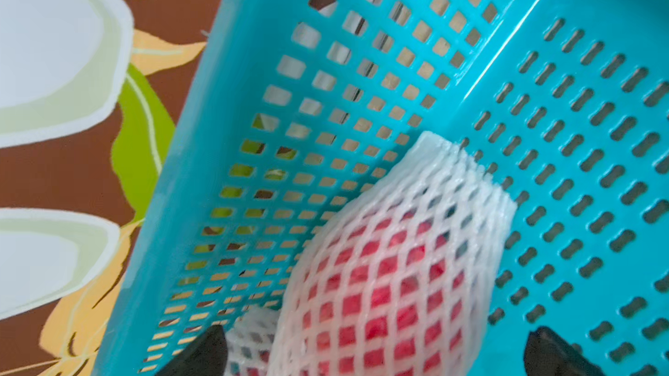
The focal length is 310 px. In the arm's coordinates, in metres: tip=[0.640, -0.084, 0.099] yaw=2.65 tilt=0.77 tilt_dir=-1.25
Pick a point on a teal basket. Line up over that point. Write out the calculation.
Teal basket: at (597, 39)
Going straight down, the gripper lands at: (410, 320)
Error right in the image: about 0.057 m
Error up in the image: about 0.101 m
Image right, in the arm's axes = (cos(yaw), sin(yaw)) = (cos(2.65), sin(2.65)) = (-0.882, 0.472)
Image up, in the arm's axes = (-sin(yaw), cos(yaw)) = (-0.472, -0.882)
Move = error right * image right + error up * image up = 0.057 * (-0.882, 0.472) + 0.101 * (-0.472, -0.882) = (-0.098, -0.062) m
Goal = tip + move = (0.640, -0.084) + (-0.098, -0.062) = (0.542, -0.146) m
Distance to move = sqrt((-0.098)^2 + (-0.062)^2) = 0.116 m
Lined up before moving (within 0.02 m)? 0.116 >= 0.02, so no
